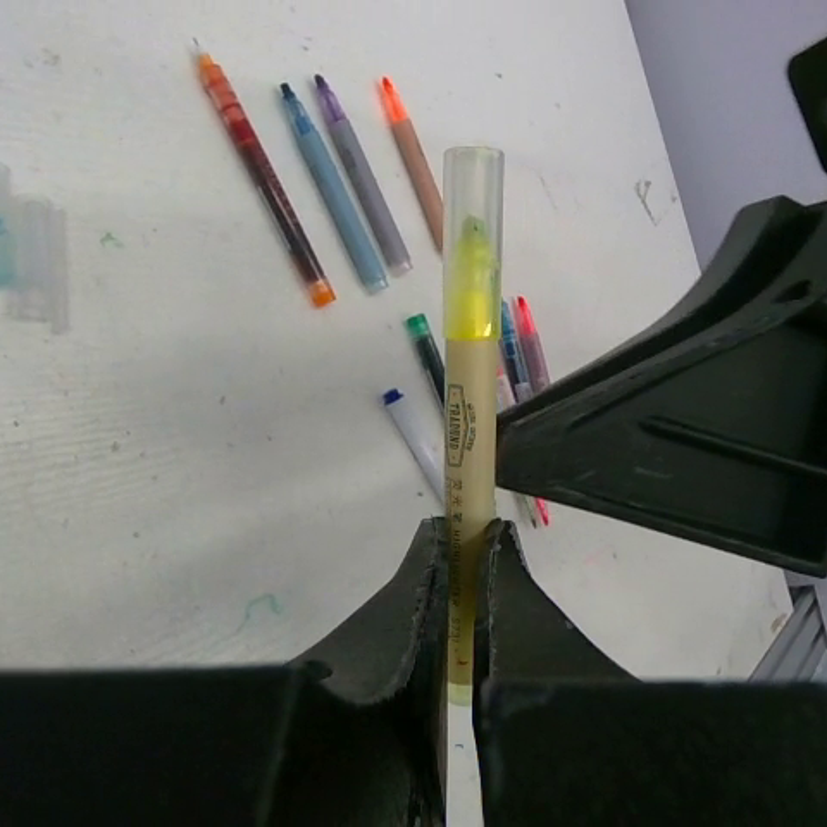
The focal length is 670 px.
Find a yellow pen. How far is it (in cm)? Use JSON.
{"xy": [474, 167], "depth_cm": 13.1}
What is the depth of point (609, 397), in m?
0.151
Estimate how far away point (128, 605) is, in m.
0.221
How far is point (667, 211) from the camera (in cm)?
66.3
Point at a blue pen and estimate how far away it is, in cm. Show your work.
Position in the image: (321, 164)
Endpoints: (282, 83), (379, 289)
Apparent size = √((379 − 282)² + (289 − 83)²) = 228 px
True size ≈ 10.4 cm
Depth = focal length × true size ÷ apparent size = 670 × 10.4 ÷ 228 = 30.6 cm
